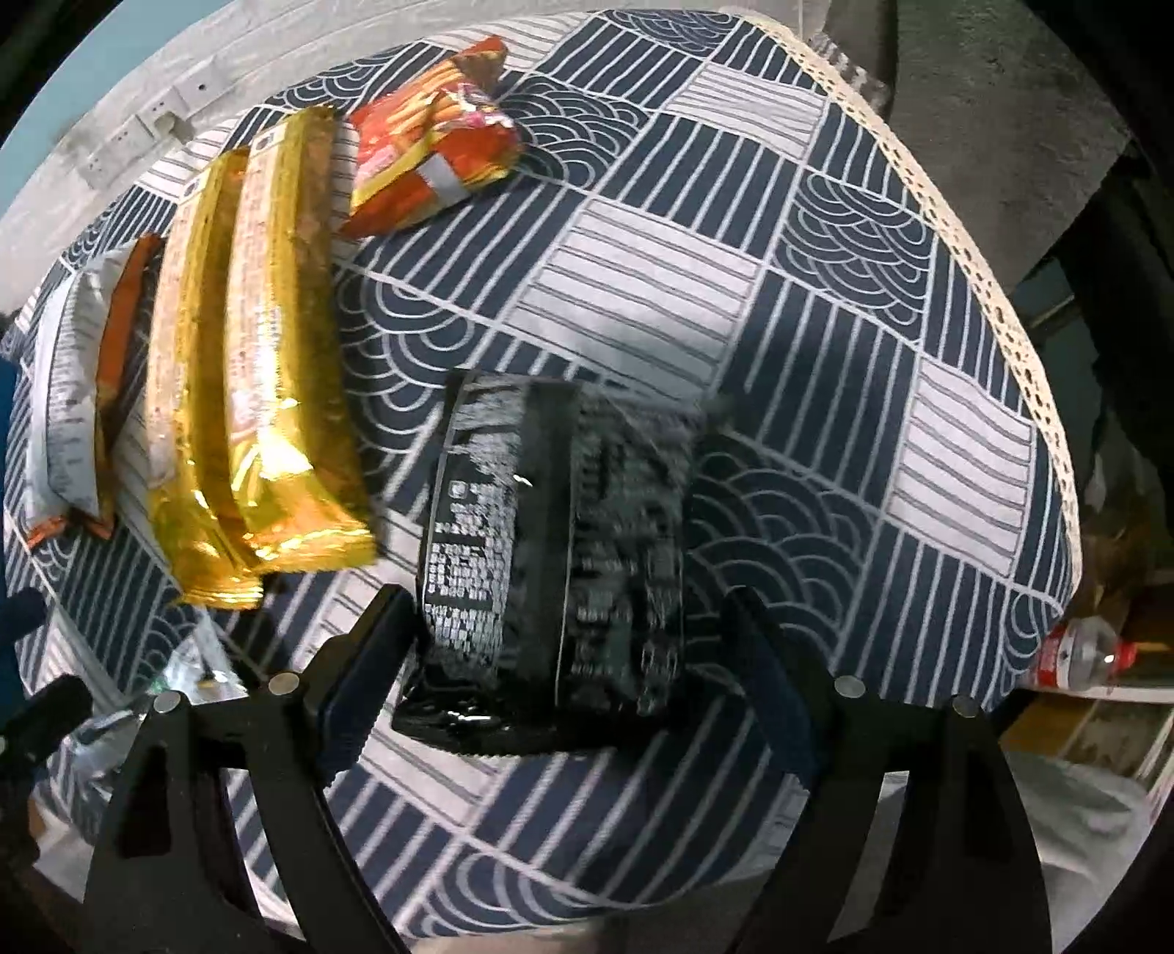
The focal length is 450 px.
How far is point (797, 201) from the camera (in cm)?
15.3
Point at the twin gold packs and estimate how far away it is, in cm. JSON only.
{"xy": [248, 366], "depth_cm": 11.1}
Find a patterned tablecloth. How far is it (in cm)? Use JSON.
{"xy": [808, 243], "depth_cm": 15.0}
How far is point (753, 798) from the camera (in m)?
0.10
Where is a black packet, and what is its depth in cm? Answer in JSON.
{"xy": [558, 544], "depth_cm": 10.2}
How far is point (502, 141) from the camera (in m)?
0.12
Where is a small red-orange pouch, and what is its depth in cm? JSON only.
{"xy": [425, 139], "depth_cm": 12.1}
